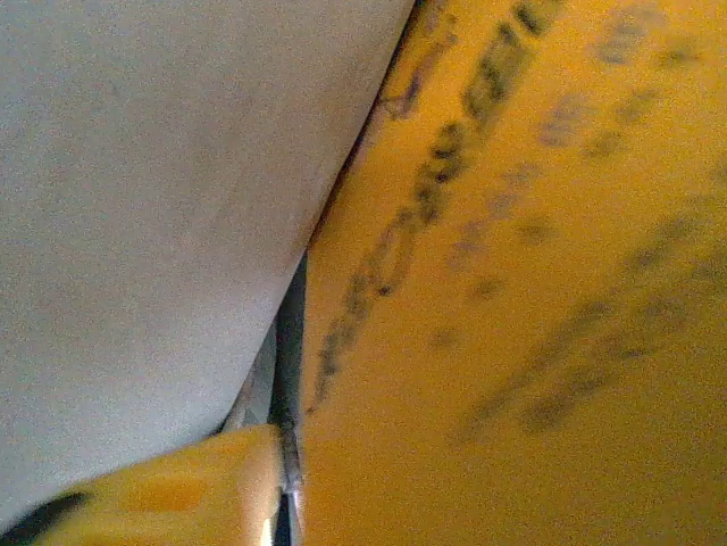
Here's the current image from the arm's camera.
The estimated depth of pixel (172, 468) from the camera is 7.2 cm.
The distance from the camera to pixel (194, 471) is 7.2 cm.
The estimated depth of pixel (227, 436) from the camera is 8.5 cm.
